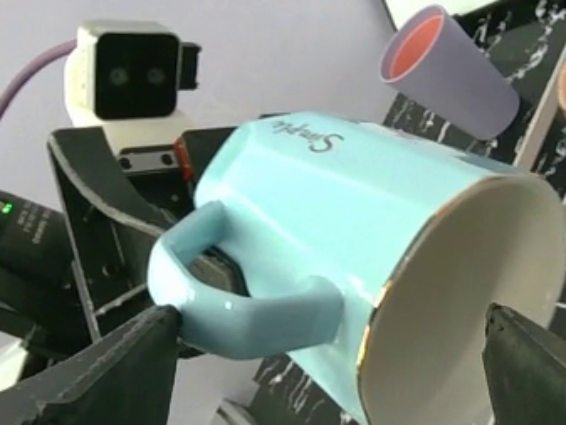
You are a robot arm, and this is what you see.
nearer the camera? the point at (476, 410) or the point at (378, 101)
The point at (476, 410).

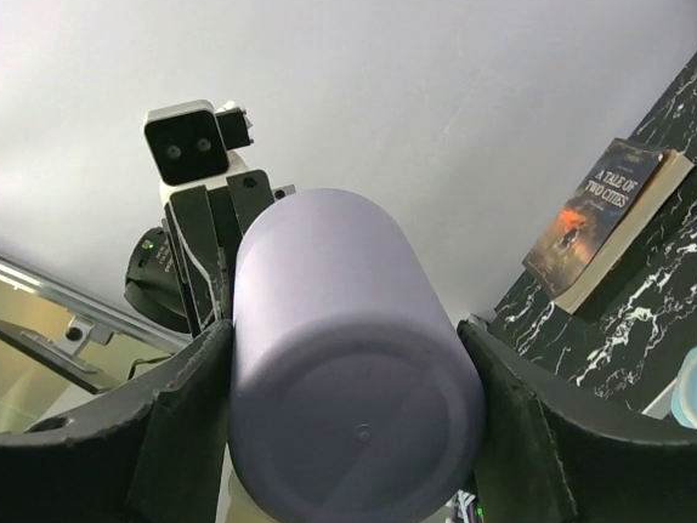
nearer the camera? the point at (35, 146) or the point at (333, 426)
The point at (333, 426).

